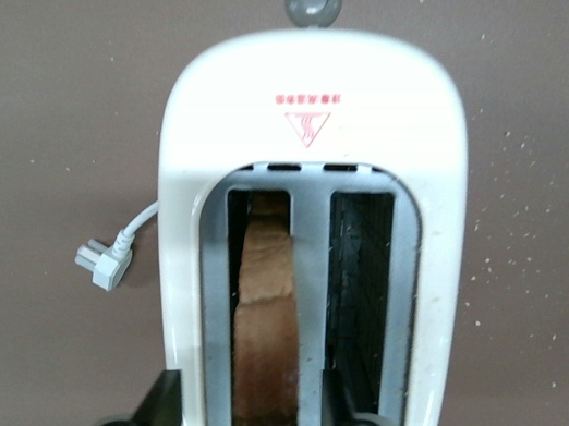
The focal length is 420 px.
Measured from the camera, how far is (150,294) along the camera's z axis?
346mm

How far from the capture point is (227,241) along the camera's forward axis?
0.569ft

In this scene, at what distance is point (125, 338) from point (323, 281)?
246 mm

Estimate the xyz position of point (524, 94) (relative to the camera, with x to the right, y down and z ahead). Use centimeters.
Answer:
(17.4, -8.6, 31.1)

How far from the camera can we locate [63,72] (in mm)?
315

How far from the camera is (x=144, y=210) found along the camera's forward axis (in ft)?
1.08

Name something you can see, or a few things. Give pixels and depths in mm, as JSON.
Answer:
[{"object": "white toaster", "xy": [307, 129], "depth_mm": 160}, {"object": "brown toast slice", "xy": [266, 347], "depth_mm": 122}]

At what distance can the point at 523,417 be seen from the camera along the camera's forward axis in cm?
36.0

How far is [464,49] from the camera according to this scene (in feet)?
1.00

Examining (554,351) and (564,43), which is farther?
(554,351)

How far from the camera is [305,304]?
0.18 metres

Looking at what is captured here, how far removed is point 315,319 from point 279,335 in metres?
0.06

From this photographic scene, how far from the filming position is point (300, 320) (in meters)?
0.18

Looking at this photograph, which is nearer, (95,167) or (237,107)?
(237,107)

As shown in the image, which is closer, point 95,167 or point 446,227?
point 446,227

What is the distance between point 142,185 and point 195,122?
18.6 cm

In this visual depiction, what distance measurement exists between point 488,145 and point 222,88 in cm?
23.8

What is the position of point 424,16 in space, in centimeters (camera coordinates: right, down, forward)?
(9.8, -13.8, 30.3)
